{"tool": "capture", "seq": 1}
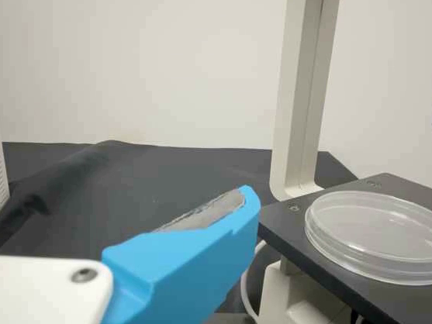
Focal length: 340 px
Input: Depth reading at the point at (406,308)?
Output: From the viewpoint of this photo, the point at (406,308) is 18.0 centimeters away.
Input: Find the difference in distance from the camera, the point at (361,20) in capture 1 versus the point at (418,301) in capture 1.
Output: The depth offset of the point at (361,20) in capture 1 relative to the point at (418,301) in capture 1 is 52.7 centimeters.
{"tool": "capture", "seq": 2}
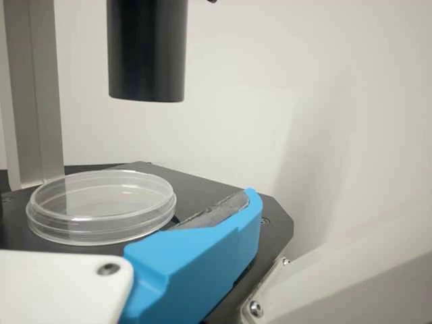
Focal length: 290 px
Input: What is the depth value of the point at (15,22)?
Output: The estimated depth of the point at (15,22) from the camera is 21.5 centimeters.
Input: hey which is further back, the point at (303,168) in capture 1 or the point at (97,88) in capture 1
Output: In terms of distance to the camera, between the point at (303,168) in capture 1 and the point at (97,88) in capture 1 the larger belongs to the point at (97,88) in capture 1.
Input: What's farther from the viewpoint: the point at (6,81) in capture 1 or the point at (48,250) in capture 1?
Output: Out of the point at (6,81) in capture 1 and the point at (48,250) in capture 1, the one further from the camera is the point at (6,81) in capture 1.
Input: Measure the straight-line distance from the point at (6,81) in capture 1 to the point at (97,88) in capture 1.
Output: The distance from the point at (6,81) in capture 1 to the point at (97,88) in capture 1 is 23.1 centimeters.
